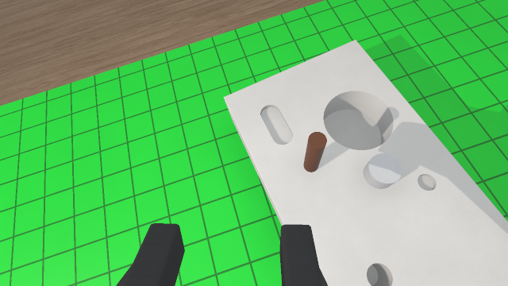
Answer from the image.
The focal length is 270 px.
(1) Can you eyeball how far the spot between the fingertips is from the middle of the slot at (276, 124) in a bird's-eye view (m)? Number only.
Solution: 0.085
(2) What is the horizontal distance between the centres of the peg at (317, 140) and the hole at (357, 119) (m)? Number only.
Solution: 0.048
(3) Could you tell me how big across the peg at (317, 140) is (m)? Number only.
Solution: 0.010
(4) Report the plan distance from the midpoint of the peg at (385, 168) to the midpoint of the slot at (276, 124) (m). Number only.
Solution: 0.076
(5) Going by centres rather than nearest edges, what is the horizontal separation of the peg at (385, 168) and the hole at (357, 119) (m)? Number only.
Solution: 0.041
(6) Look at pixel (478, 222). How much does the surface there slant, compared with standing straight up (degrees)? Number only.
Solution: 90
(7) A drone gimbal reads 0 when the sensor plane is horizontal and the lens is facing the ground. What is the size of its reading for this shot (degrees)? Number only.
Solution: 24
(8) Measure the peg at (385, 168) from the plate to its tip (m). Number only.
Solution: 0.013
